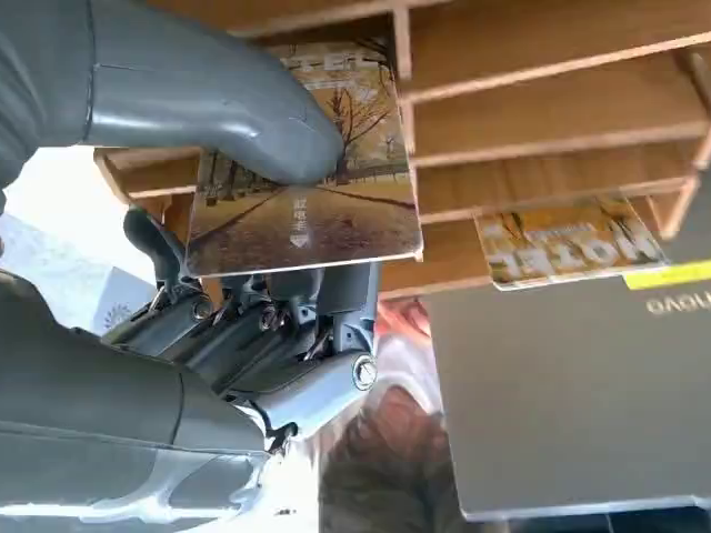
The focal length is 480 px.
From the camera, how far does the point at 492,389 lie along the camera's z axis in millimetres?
321

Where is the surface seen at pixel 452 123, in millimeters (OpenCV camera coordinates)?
(36, -53, 179)

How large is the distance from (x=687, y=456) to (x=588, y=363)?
70 millimetres

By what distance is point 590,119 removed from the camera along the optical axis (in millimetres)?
172

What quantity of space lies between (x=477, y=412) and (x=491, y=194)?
173mm

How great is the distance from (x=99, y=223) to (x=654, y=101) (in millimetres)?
392

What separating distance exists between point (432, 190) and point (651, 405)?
0.680 ft

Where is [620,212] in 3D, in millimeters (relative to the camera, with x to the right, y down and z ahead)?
(98, -20, 182)

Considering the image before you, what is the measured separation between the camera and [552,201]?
19.0cm

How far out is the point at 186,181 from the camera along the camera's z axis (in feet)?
0.562

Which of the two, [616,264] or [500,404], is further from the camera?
[500,404]

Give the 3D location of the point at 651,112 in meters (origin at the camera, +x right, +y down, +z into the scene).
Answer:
(0.101, -0.053, 0.168)

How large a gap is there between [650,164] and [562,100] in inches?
1.72

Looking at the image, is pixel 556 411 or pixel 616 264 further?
pixel 556 411

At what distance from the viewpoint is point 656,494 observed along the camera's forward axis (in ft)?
0.872

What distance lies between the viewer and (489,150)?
17.5 centimetres

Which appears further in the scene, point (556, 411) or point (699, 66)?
point (556, 411)

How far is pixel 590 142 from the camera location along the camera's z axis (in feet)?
0.561

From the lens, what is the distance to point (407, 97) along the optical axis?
148mm

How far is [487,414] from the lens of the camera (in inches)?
12.29
